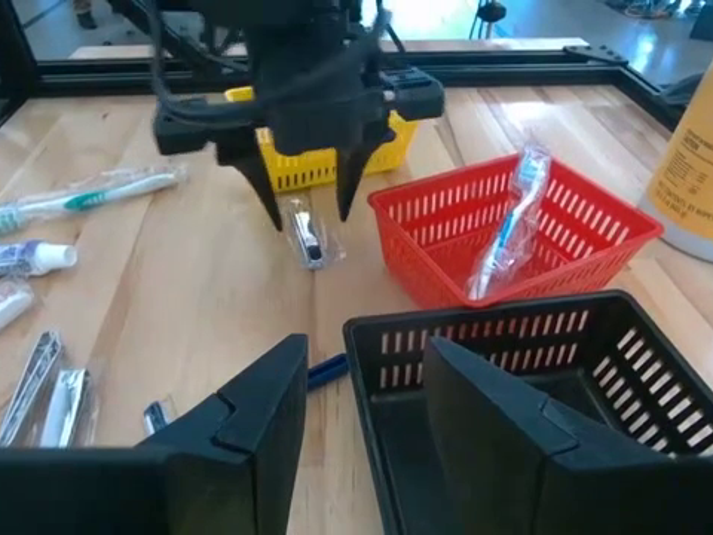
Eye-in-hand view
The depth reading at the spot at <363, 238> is 15 in.
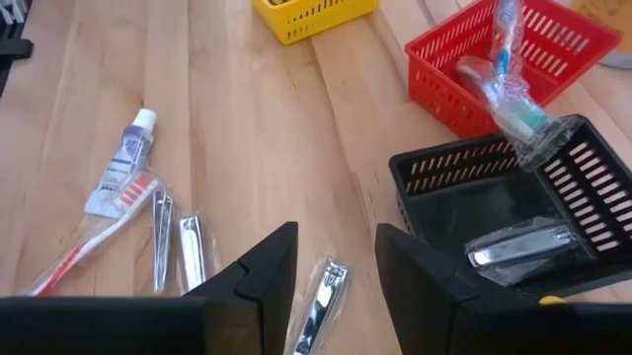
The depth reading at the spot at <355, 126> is 12 in.
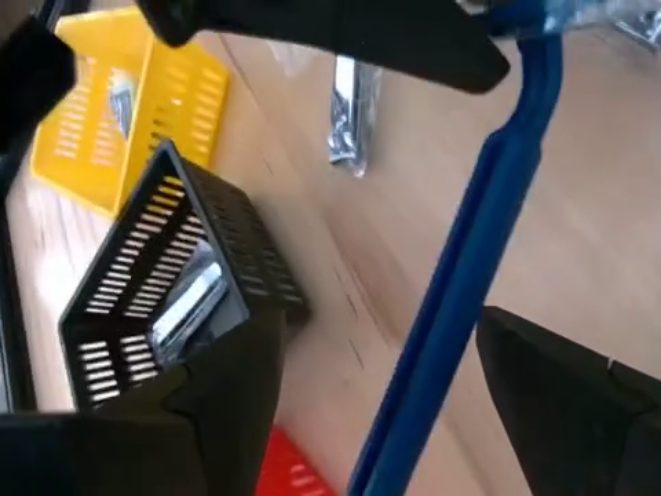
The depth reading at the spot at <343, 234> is 8 in.
